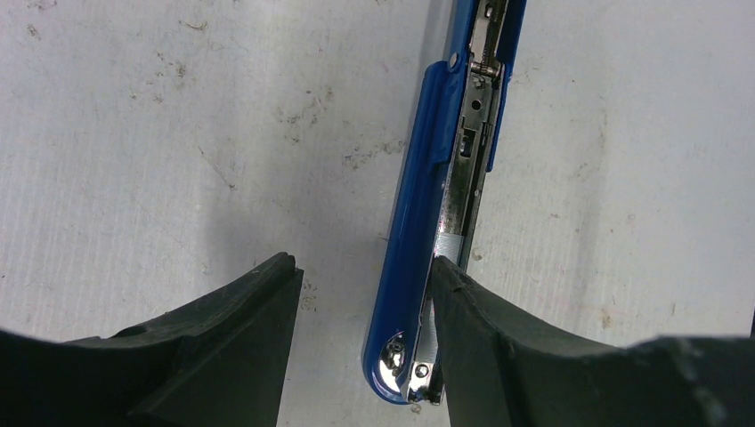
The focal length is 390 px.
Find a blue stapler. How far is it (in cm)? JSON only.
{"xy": [462, 95], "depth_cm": 15.1}
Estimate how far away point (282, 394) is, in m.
0.168
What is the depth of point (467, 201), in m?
0.154
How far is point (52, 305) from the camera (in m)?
0.149
